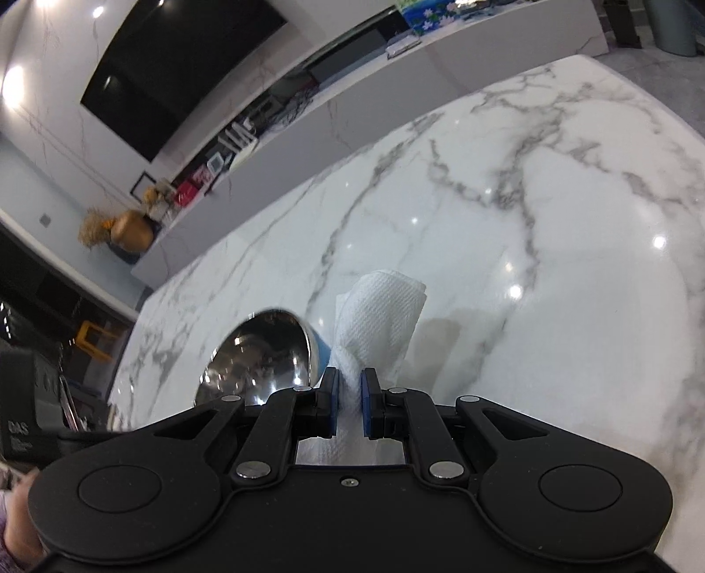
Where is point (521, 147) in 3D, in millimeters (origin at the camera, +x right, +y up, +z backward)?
(168, 147, -271)

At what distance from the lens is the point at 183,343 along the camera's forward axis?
503 mm

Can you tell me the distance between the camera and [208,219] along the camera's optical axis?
182.1 centimetres

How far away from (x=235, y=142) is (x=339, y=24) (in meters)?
0.858

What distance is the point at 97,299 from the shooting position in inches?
87.49

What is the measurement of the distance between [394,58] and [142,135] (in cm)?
147.6

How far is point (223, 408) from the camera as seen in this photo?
8.3 centimetres

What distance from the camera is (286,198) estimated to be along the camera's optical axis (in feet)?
1.797

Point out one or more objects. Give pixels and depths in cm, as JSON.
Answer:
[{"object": "bunched white paper towel", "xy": [379, 318], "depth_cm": 15.4}]

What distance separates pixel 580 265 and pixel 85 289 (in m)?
3.063

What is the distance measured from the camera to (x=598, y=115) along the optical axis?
0.735 ft

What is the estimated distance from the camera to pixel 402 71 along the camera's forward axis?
1.089 m

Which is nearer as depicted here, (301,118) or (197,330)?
(197,330)

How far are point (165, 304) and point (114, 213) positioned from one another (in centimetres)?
217.4

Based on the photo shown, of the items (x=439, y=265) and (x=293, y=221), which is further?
(x=293, y=221)

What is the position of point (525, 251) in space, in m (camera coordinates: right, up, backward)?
(0.128, 0.033, -0.216)

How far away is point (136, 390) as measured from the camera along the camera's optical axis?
564mm

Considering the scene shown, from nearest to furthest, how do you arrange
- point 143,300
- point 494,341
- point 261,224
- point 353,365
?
point 353,365, point 494,341, point 261,224, point 143,300
